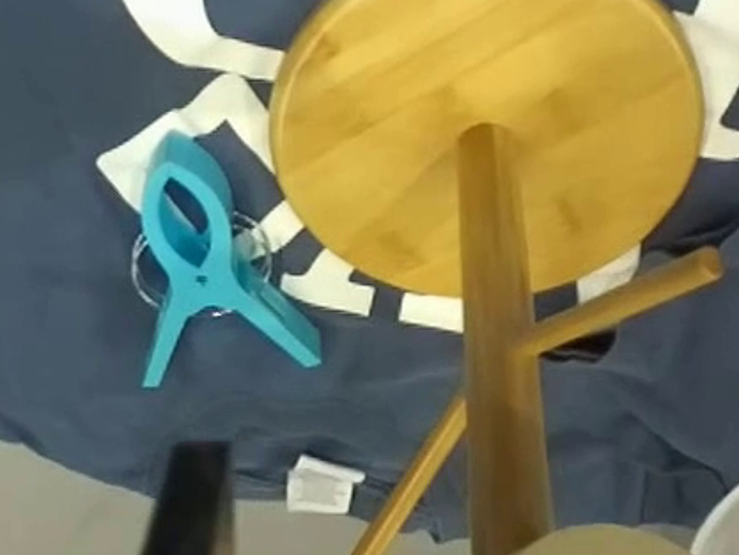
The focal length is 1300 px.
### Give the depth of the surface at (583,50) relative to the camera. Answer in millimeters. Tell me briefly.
Depth: 490mm.

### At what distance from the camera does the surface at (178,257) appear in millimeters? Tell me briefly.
Depth: 550mm.

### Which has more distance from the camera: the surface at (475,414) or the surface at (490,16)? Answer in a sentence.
The farther one is the surface at (490,16).

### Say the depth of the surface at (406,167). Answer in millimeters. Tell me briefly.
Roughly 529mm from the viewpoint.

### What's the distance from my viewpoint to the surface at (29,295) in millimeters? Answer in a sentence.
It's 598mm away.

